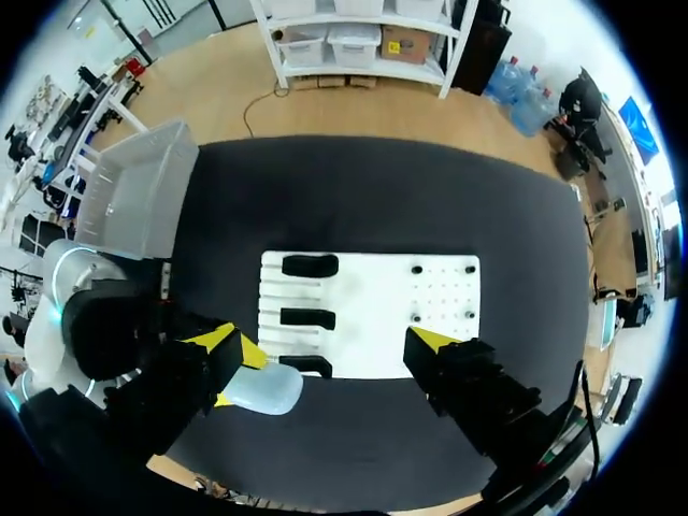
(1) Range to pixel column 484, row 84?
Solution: About 40.3 inches.
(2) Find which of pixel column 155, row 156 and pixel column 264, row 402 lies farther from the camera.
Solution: It's pixel column 155, row 156.
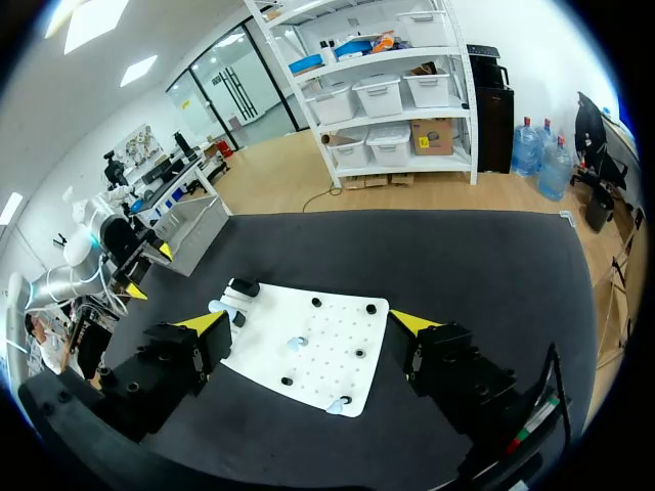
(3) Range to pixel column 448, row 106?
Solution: About 38.9 inches.
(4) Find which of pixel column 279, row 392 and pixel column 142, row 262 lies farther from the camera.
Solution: It's pixel column 142, row 262.
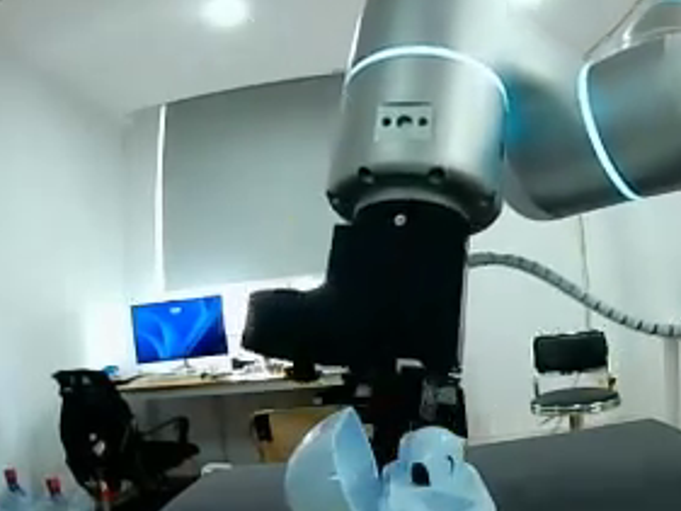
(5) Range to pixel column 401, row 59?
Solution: About 10.2 inches.
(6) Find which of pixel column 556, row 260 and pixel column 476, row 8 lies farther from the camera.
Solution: It's pixel column 556, row 260.
